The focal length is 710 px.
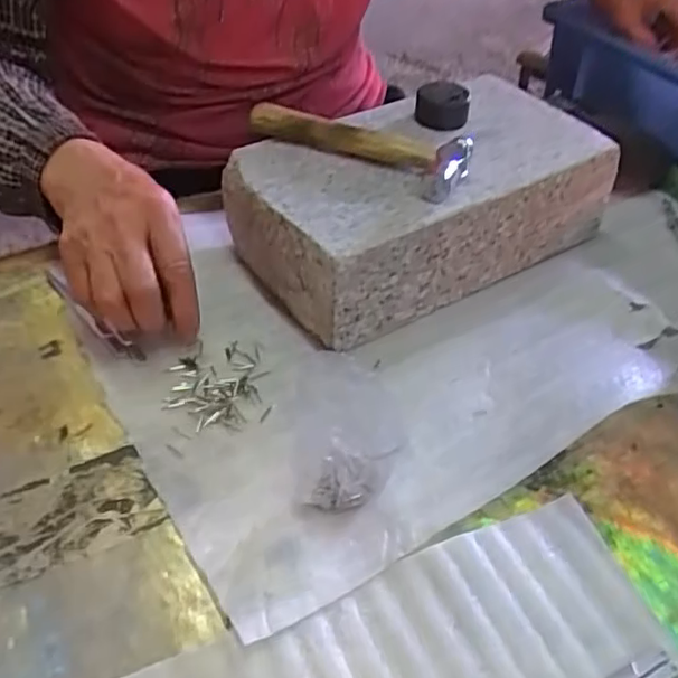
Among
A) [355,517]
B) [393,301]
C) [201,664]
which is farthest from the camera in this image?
[393,301]

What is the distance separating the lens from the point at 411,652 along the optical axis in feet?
1.058

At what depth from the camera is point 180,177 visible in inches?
27.18

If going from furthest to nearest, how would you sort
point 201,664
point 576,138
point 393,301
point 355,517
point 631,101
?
point 631,101 > point 576,138 > point 393,301 > point 355,517 > point 201,664

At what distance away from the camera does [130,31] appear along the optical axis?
2.001 feet

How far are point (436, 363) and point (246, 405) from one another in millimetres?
123

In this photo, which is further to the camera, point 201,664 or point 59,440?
point 59,440

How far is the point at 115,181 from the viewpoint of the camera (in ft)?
1.460

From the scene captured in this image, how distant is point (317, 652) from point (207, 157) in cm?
50.1

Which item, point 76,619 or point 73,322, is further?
point 73,322

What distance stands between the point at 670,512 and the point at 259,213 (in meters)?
0.295

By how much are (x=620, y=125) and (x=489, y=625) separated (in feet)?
1.621

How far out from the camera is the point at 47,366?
446 mm

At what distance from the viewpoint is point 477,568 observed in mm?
349

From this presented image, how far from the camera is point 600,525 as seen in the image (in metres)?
0.374

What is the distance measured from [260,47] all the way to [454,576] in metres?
0.514

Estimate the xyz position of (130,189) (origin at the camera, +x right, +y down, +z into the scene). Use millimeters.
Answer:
(-127, -91, 435)

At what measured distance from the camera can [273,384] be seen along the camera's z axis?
0.436 m

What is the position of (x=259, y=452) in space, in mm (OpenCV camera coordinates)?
(-44, 63, 397)

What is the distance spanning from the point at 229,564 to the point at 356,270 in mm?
175

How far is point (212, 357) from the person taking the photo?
0.451m

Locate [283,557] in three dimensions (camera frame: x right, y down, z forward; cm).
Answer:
(-2.7, 10.8, 35.2)

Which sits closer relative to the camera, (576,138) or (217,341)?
(217,341)
